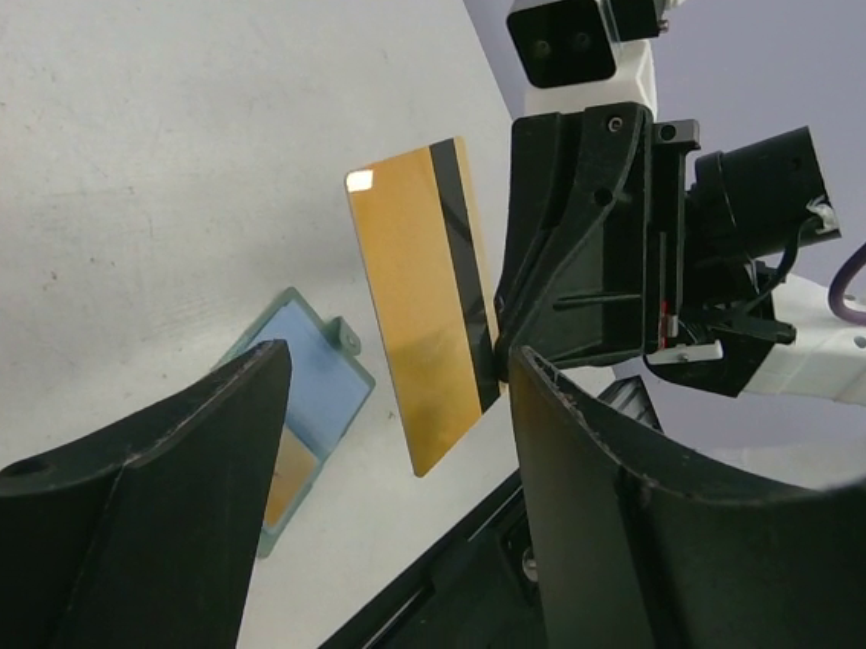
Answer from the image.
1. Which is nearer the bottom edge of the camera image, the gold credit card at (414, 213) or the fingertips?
The fingertips.
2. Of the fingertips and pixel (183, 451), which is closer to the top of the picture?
The fingertips.
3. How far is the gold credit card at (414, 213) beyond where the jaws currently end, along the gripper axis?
Approx. 3.1 cm.
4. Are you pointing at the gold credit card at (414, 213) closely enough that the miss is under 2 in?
Yes.
